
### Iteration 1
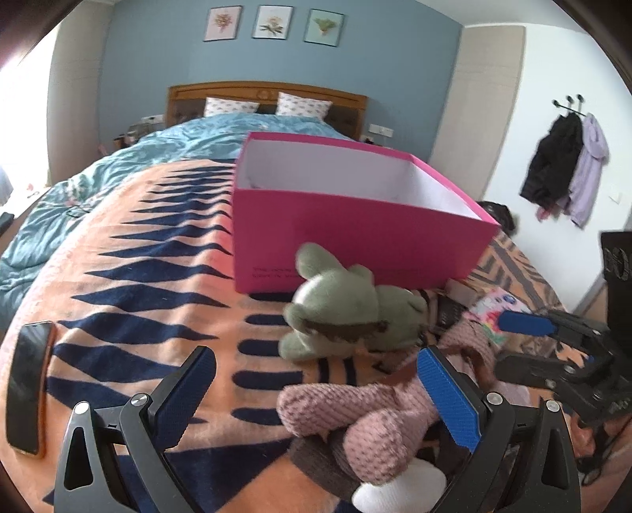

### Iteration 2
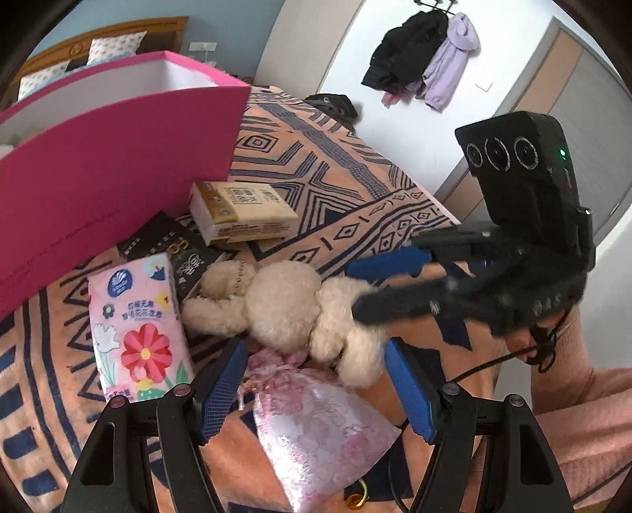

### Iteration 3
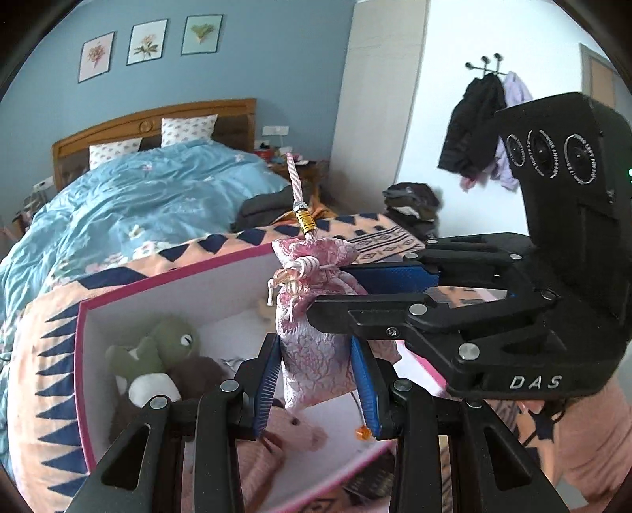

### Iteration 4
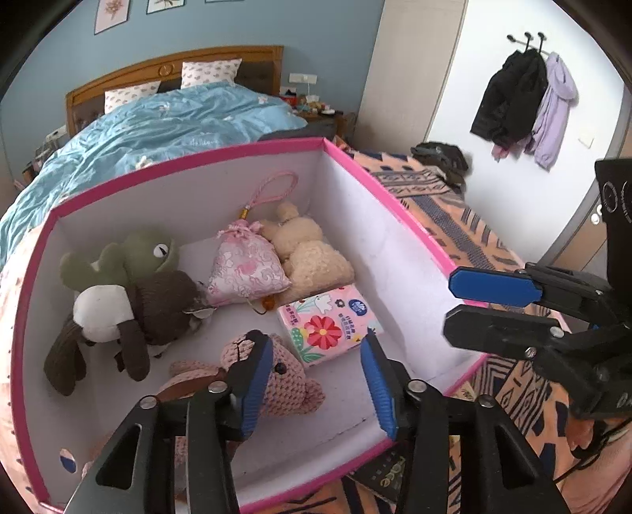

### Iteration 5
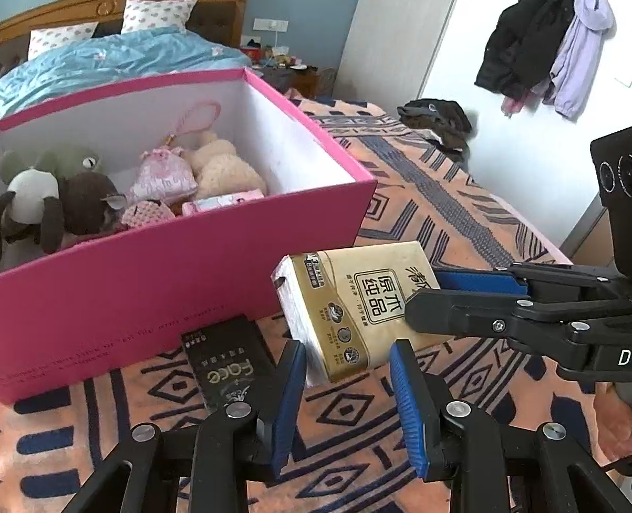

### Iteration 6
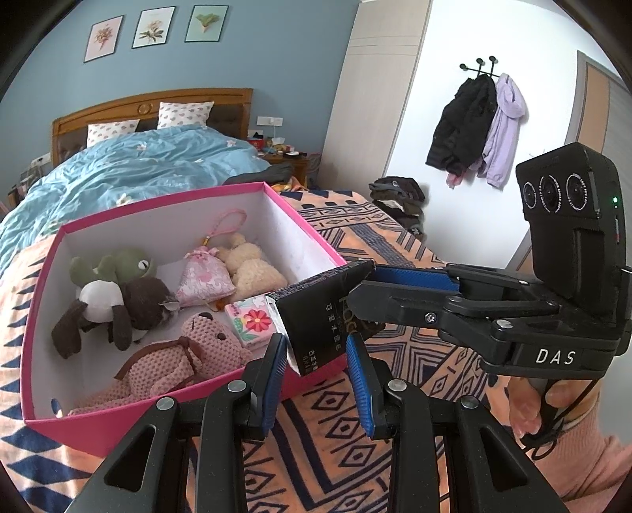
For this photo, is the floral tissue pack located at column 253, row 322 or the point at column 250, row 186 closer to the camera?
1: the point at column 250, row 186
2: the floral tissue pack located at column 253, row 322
2
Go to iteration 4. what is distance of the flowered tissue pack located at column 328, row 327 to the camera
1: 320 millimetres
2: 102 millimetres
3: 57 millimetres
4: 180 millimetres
4
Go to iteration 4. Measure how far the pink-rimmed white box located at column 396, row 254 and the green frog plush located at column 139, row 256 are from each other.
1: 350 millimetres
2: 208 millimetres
2
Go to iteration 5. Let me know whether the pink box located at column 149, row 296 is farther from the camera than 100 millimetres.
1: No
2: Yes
2
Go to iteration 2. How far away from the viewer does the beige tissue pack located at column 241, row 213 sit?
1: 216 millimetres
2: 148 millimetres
2
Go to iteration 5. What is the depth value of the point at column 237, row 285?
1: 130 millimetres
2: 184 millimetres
2
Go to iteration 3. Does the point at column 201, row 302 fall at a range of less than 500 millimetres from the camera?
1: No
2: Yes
2
